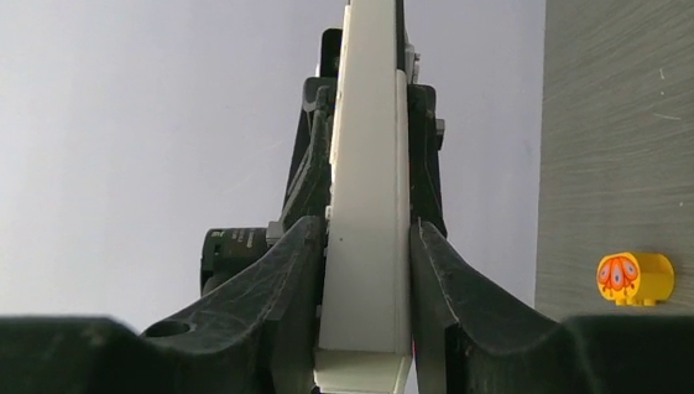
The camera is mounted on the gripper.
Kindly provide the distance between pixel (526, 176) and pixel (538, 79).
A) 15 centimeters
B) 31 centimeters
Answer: A)
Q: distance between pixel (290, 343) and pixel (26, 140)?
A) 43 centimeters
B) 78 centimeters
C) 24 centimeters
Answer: B)
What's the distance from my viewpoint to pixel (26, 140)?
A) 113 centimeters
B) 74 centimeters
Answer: B)
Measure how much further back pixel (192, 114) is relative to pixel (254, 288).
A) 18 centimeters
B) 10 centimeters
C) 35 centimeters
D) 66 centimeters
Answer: D)
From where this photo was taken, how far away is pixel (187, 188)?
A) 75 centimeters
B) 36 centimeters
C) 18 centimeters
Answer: A)
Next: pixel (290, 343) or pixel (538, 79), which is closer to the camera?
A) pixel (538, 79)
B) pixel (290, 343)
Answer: B)
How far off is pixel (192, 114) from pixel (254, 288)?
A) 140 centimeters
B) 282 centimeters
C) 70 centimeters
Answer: C)
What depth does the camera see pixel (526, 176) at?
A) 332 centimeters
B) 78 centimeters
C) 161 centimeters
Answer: B)
